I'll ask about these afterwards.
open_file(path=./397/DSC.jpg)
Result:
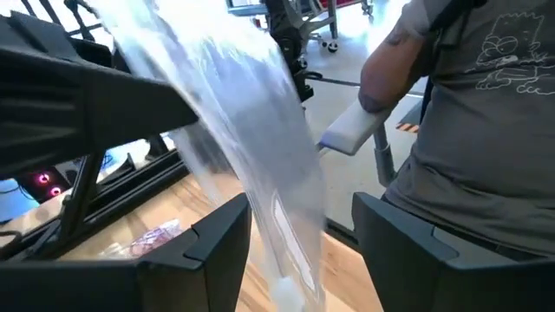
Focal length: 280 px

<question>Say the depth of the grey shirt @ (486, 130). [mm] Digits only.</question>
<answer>480</answer>
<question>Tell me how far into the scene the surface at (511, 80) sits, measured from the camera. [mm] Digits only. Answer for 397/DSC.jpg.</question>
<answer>472</answer>
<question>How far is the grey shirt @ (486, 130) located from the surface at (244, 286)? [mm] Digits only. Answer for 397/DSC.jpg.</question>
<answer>473</answer>
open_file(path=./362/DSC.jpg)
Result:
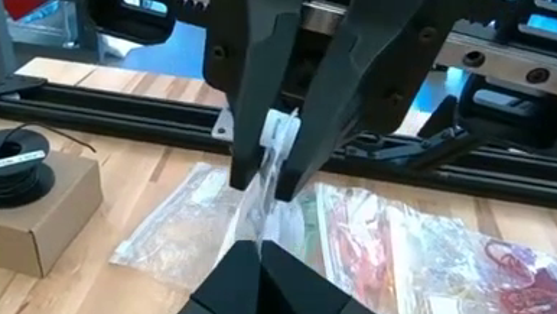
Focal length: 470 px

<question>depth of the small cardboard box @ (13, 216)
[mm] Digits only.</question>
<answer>336</answer>
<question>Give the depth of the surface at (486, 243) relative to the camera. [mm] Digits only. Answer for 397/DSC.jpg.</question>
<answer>462</answer>
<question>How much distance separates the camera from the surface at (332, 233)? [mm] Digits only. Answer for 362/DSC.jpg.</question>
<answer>405</answer>
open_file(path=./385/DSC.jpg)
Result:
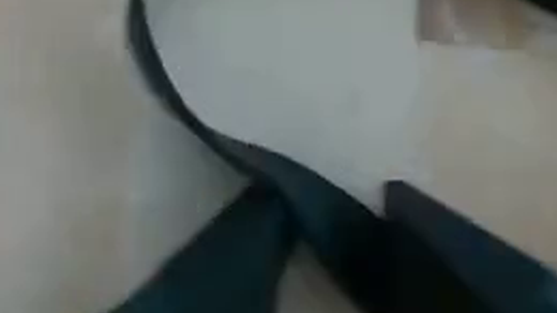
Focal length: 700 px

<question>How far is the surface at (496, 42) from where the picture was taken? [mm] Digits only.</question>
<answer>108</answer>
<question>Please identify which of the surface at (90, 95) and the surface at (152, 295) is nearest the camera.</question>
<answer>surface at (152, 295)</answer>
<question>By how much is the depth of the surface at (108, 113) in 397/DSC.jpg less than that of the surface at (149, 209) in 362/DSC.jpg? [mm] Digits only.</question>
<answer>345</answer>
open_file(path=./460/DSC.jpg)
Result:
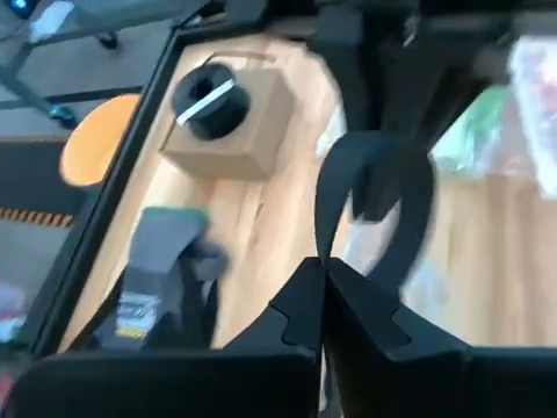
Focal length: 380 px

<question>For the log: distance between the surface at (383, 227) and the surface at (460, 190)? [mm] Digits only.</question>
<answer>69</answer>
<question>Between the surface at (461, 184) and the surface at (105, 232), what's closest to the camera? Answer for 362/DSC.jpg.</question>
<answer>surface at (105, 232)</answer>
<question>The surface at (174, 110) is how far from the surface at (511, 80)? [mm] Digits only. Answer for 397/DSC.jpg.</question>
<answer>581</answer>
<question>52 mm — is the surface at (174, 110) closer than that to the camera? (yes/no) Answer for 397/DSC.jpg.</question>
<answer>No.</answer>
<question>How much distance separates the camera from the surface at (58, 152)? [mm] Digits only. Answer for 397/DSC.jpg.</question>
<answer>92</answer>
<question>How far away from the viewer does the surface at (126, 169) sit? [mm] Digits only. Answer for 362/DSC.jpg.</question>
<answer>489</answer>
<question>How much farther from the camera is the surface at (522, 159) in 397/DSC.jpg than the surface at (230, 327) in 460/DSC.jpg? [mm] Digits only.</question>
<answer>113</answer>
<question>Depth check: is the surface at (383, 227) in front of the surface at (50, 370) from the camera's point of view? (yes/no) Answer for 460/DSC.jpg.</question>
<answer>No.</answer>
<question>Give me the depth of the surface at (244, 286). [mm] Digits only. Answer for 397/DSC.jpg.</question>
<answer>285</answer>
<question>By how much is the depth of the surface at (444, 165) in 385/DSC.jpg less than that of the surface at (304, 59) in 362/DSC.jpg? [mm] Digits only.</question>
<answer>70</answer>
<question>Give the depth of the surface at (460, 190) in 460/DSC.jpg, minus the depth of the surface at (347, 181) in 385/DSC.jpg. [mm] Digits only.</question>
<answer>202</answer>
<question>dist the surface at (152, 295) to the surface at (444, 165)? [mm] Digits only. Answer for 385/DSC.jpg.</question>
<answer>52</answer>
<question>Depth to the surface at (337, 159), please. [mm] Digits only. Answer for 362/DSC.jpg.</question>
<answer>524</answer>
